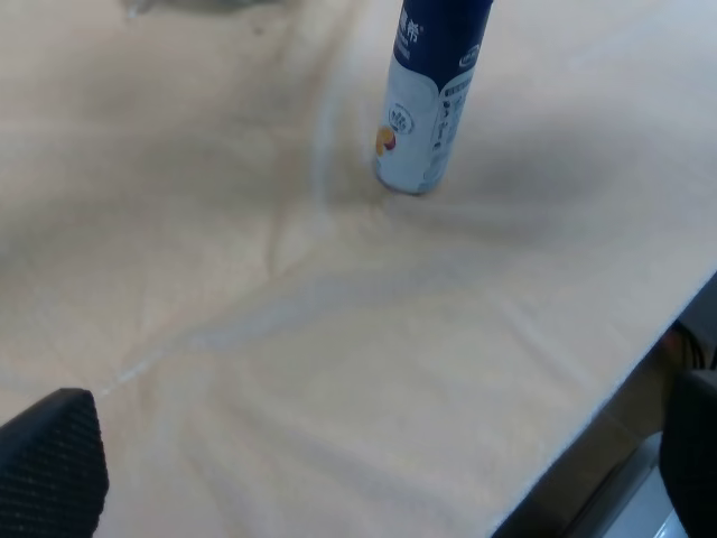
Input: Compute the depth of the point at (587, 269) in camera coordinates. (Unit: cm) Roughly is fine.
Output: 45cm
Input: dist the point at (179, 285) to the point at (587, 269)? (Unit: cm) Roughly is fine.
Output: 26cm
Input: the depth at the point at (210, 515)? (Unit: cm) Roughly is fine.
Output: 35cm
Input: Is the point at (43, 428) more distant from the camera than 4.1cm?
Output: yes
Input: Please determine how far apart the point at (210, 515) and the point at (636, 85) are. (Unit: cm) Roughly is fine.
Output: 46cm
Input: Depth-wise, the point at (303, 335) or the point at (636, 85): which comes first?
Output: the point at (303, 335)
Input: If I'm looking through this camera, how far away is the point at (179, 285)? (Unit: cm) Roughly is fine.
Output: 42cm
